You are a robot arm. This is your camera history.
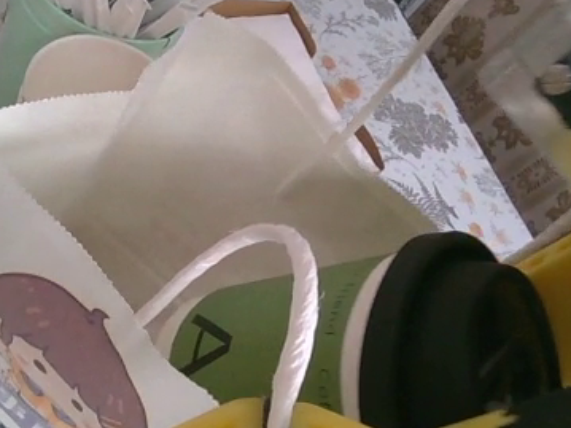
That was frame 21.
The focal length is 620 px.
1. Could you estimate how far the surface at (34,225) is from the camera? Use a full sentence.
The z-distance from the camera to the surface at (34,225) is 151 millimeters.
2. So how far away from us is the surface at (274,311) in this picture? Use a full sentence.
From the viewpoint of this photo, the surface at (274,311) is 189 millimeters away.
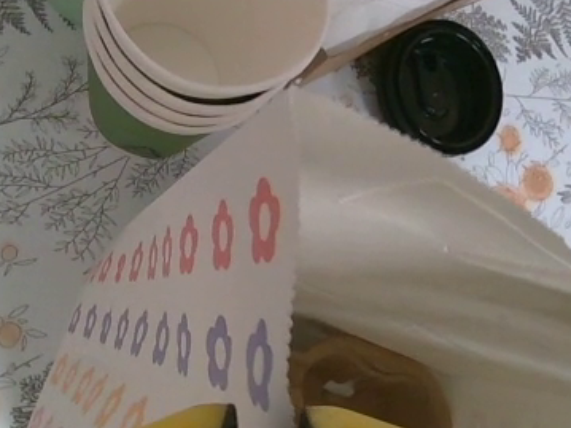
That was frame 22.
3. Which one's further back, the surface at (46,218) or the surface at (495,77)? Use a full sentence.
Comparing the surface at (495,77) and the surface at (46,218), the more distant object is the surface at (495,77).
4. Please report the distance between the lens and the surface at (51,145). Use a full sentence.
Looking through the camera, the surface at (51,145) is about 339 millimeters away.
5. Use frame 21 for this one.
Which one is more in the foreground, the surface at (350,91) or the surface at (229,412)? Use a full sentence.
Between the surface at (350,91) and the surface at (229,412), the one more in the foreground is the surface at (229,412).
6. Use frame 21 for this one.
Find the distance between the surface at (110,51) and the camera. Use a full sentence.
From where the picture was taken, the surface at (110,51) is about 351 millimeters away.
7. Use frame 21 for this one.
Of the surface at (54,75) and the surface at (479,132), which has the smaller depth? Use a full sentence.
Of the surface at (54,75) and the surface at (479,132), the lower depth value goes to the surface at (54,75).
